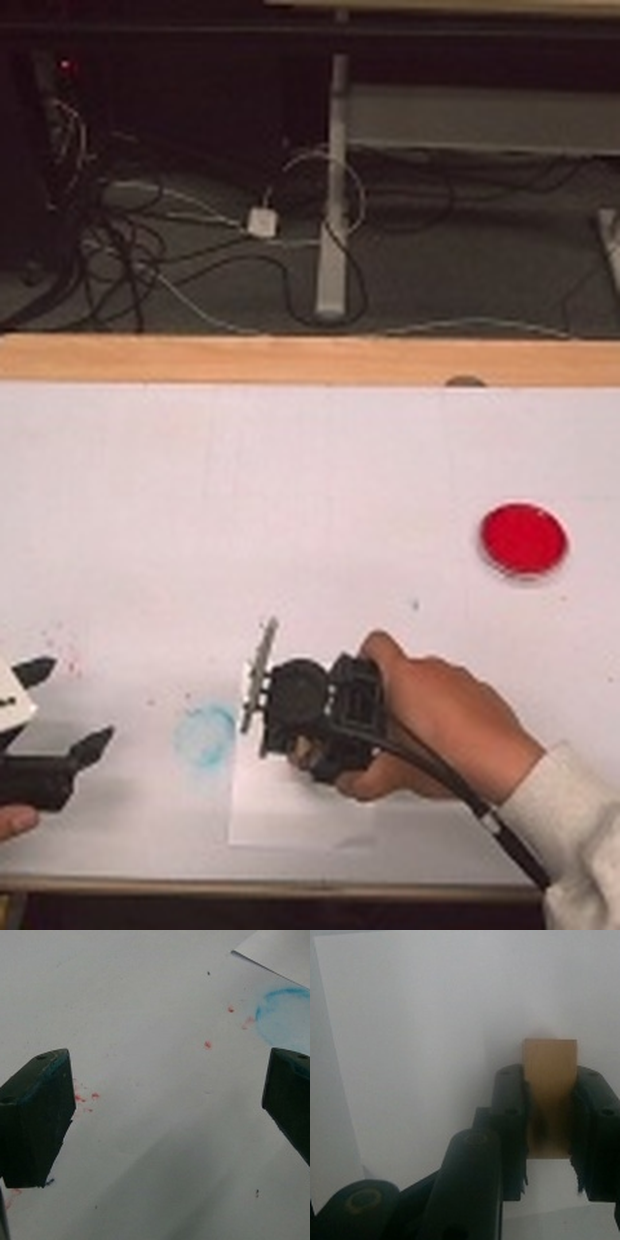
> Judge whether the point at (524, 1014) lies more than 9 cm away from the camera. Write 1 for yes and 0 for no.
1
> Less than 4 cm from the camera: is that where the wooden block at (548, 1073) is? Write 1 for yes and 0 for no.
0
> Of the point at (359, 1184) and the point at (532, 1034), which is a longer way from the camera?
the point at (532, 1034)
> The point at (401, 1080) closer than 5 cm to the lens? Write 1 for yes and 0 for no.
0
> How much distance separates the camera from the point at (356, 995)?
11.3 cm
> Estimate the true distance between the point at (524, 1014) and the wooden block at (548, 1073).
3.1 cm
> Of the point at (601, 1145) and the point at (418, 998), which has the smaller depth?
the point at (601, 1145)
